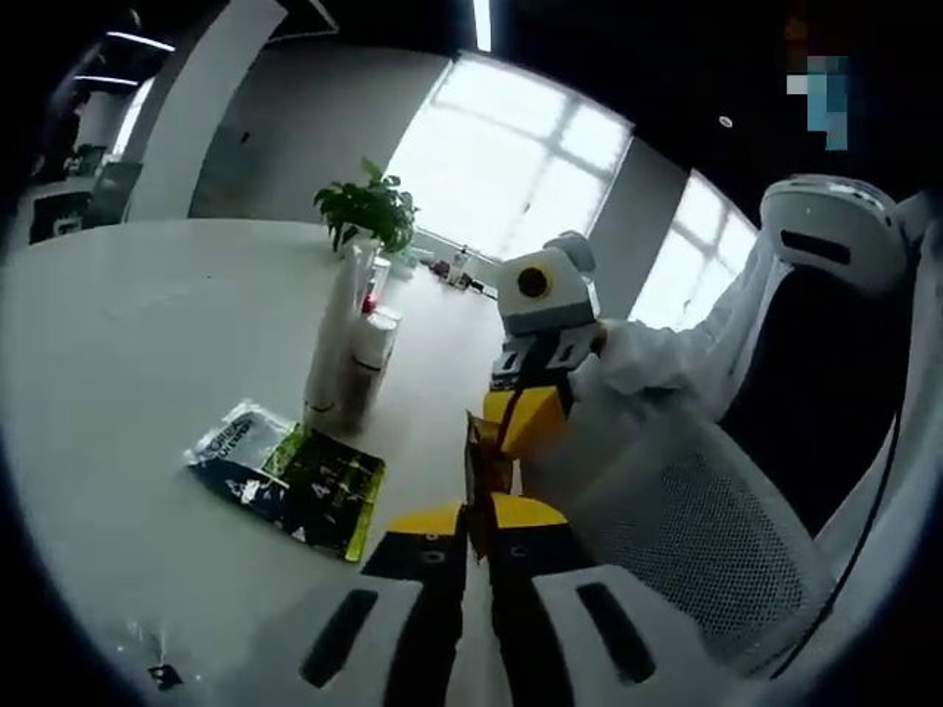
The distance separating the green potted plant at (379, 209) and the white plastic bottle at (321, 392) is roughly 87 centimeters.
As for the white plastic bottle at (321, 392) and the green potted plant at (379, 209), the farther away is the green potted plant.
